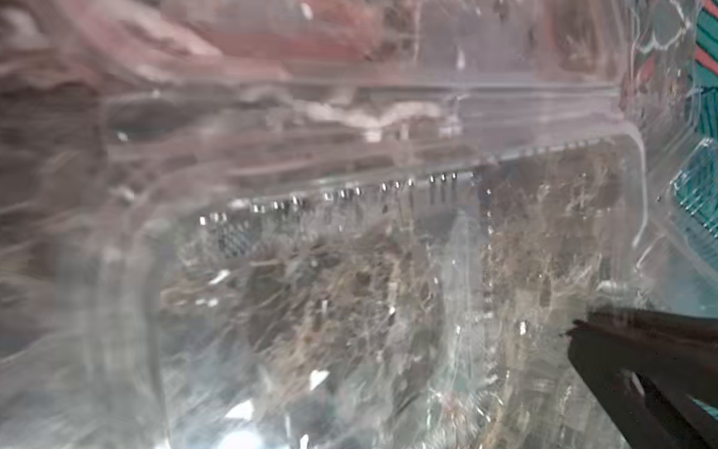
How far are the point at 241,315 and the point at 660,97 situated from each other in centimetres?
40.8

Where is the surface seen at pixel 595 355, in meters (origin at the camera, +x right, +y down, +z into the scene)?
(0.081, 0.042, 0.182)

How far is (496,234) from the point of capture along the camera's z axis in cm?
25.4

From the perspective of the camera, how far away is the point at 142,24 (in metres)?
0.12

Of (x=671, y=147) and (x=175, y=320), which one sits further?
(x=671, y=147)

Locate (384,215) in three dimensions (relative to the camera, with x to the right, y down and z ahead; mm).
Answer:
(10, -3, 192)

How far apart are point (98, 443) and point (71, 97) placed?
0.07 m

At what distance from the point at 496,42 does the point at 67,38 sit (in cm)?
17.0

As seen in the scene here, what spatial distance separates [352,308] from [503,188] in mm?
104

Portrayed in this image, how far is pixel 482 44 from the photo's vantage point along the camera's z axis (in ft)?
0.74

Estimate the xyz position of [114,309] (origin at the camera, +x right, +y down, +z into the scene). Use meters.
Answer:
(-0.053, 0.018, 0.128)

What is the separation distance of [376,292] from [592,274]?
0.734 ft

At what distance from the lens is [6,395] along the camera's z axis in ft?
0.38

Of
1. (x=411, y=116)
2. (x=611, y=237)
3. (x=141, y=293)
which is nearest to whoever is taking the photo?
(x=141, y=293)

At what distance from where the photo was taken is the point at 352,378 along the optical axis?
7.48 inches

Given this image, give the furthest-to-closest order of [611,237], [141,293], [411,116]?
1. [611,237]
2. [411,116]
3. [141,293]

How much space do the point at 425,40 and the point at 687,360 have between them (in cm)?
13.0

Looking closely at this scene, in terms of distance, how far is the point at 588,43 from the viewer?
30.5 cm

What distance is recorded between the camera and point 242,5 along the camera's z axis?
0.466ft

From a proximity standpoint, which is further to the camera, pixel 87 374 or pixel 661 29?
pixel 661 29

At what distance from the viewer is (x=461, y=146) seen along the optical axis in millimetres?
223

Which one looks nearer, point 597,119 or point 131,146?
point 131,146

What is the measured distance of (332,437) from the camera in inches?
7.31
